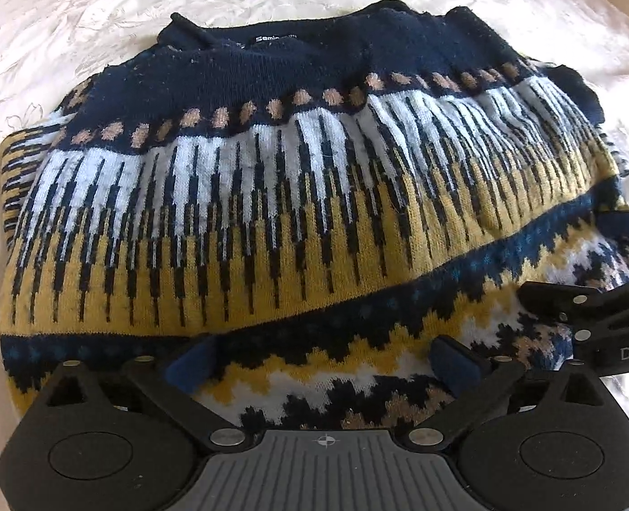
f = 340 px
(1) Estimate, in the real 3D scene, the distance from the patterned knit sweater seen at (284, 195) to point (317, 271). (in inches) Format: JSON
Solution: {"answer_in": 1.3}
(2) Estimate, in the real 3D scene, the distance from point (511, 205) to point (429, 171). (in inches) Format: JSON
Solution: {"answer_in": 1.8}
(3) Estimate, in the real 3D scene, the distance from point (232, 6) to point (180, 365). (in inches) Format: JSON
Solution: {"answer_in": 10.3}
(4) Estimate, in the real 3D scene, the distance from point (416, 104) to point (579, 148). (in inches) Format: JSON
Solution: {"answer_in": 4.9}
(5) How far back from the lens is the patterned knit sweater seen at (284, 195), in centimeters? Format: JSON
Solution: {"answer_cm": 13.4}
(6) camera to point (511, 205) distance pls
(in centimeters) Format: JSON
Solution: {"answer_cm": 14.2}
